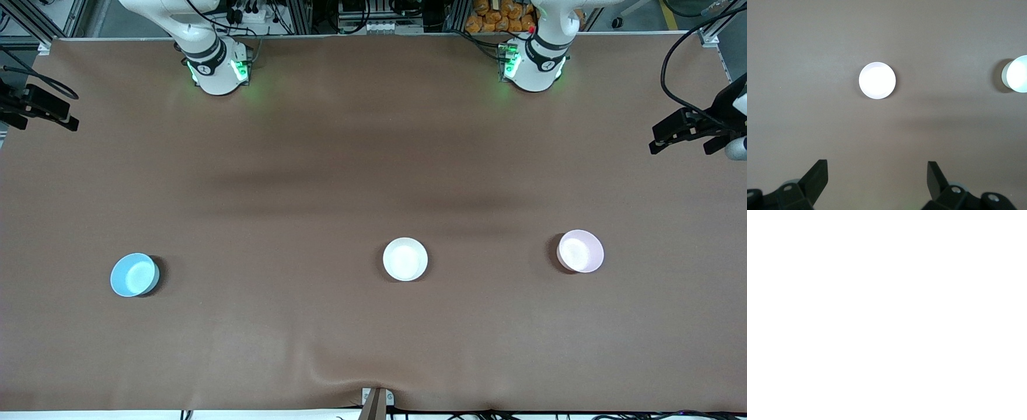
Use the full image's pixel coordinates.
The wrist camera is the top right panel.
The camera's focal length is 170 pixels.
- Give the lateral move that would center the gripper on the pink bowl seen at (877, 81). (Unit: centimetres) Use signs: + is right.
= -2.9
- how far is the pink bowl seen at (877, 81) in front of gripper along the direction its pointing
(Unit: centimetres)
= 43.3
